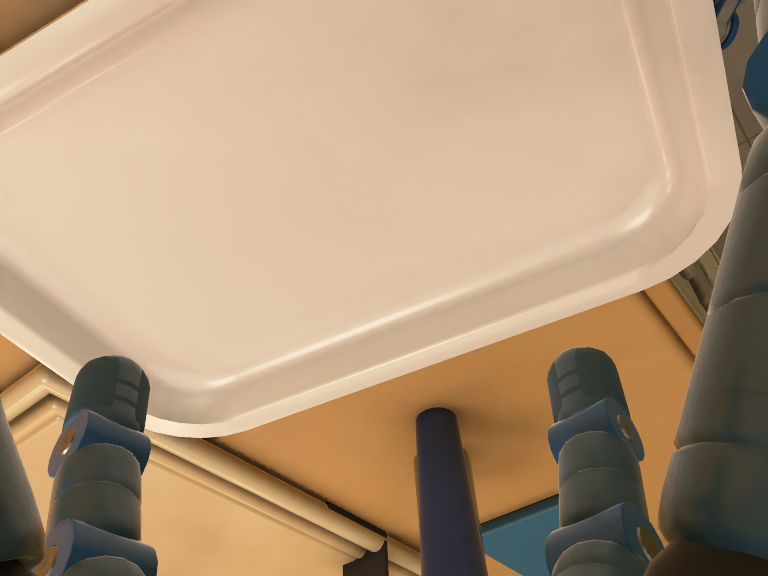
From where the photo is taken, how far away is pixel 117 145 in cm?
32.0

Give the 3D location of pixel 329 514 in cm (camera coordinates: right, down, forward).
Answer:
(-4.5, 18.9, 56.9)

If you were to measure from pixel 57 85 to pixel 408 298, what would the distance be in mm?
210

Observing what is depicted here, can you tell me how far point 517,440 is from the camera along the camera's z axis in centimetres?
52.4

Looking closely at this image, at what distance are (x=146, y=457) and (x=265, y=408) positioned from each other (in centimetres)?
27.6

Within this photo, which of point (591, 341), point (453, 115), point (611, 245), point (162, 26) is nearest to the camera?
point (162, 26)

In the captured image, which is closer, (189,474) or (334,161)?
(334,161)

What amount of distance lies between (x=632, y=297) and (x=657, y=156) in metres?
0.110

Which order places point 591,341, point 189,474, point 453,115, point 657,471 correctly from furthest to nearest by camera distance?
point 657,471
point 189,474
point 591,341
point 453,115

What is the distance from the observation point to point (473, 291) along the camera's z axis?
39.3cm

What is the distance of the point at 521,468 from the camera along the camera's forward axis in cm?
55.4

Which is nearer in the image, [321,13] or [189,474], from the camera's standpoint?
[321,13]

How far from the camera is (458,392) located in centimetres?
47.8

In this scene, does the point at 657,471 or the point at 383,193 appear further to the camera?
the point at 657,471

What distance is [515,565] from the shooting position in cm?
65.8

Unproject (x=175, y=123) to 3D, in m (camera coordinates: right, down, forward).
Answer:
(-0.095, -0.075, 0.313)

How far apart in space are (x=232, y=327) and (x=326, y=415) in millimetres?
115

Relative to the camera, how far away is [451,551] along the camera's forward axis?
408 millimetres

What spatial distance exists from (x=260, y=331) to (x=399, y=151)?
0.151 metres

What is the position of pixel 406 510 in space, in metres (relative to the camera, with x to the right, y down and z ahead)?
(0.020, 0.194, 0.595)

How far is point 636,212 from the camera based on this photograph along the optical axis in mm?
360

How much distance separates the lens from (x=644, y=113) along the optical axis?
1.047ft

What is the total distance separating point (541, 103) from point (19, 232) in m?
0.269
